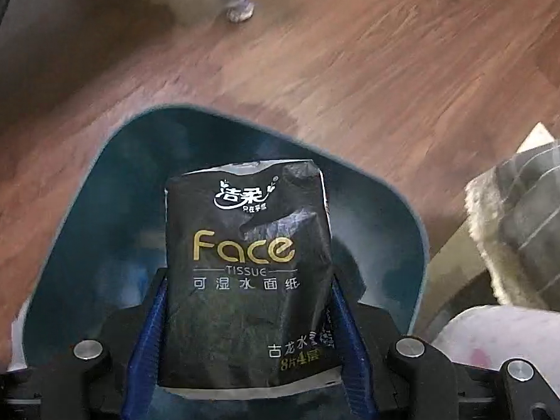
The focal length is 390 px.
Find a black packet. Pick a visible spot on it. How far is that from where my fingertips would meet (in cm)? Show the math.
Where the fingertips would meet: pixel (251, 281), depth ≈ 12.9 cm
Black packet: pixel (247, 231), depth ≈ 11.3 cm
Forward = object depth - fingertip depth = 11.3 - 12.9 = -1.6 cm
Right of the fingertips ≈ -0.1 cm
Down from the fingertips ≈ -2.0 cm
Total distance = √(forward² + right² + down²) = √((-1.6)² + (-0.1)² + (-2.0)²) = 2.6 cm
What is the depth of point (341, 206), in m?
0.271
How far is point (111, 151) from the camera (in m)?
0.246
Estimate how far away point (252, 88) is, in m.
0.577
